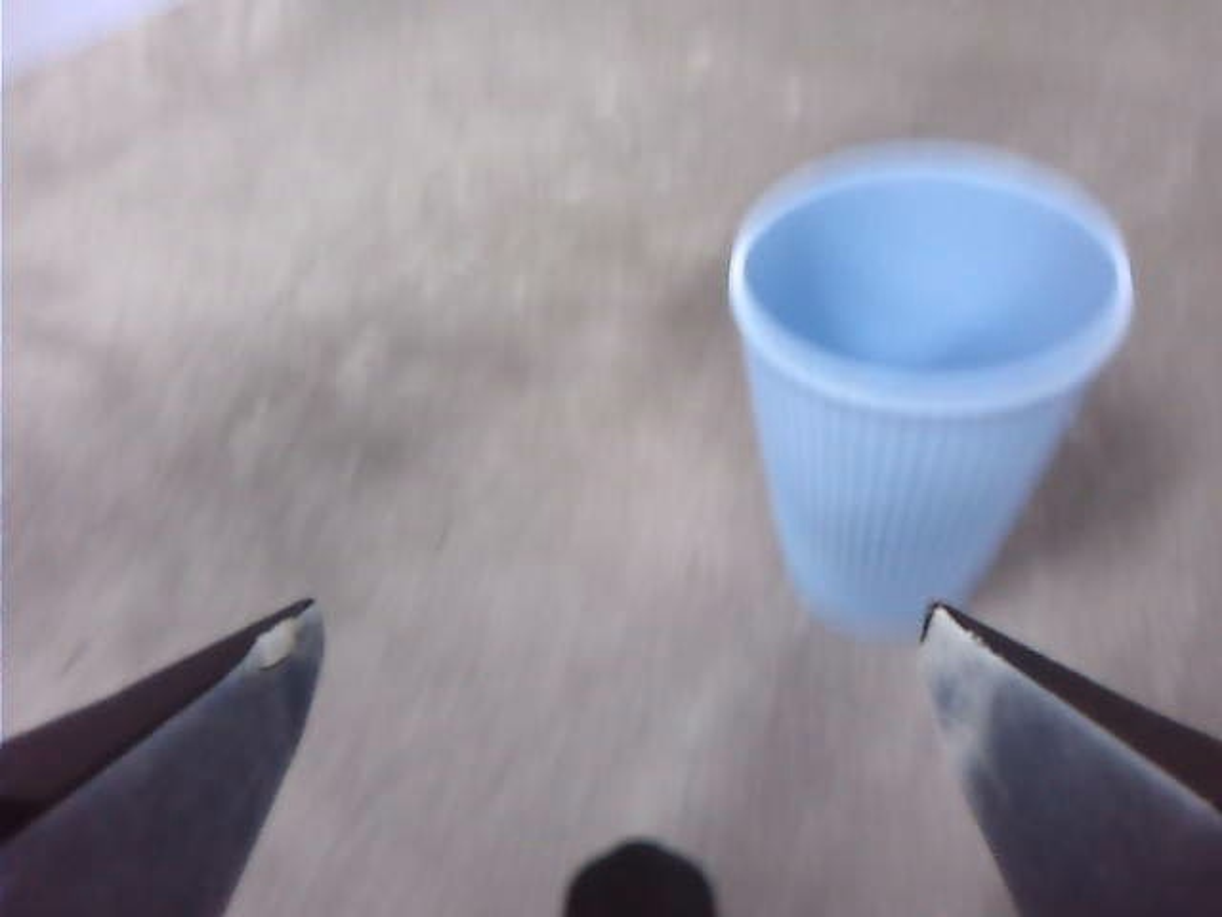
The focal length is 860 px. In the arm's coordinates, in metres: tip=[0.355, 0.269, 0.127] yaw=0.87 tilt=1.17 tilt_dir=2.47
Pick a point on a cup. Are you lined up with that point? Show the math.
Cup: at (930, 295)
Spot straight below the gripper: (655, 891)
Gap right in the picture ≈ 0.080 m
Gap up in the picture ≈ 0.117 m
Picture right, in the arm's axes = (cos(yaw), sin(yaw)) = (cos(0.87), sin(0.87)) = (0.645, 0.764)
Picture up, in the arm's axes = (-sin(yaw), cos(yaw)) = (-0.764, 0.645)
Move = gap right × picture right + gap up × picture up = 0.080 × (0.645, 0.764) + 0.117 × (-0.764, 0.645) = (-0.038, 0.137) m
Goal = tip + move = (0.355, 0.269) + (-0.038, 0.137) = (0.317, 0.406) m
Distance to move = √((-0.038)² + 0.137²) = 0.142 m
Lined up (within 0.02 m)? 0.142 ≥ 0.02, so no
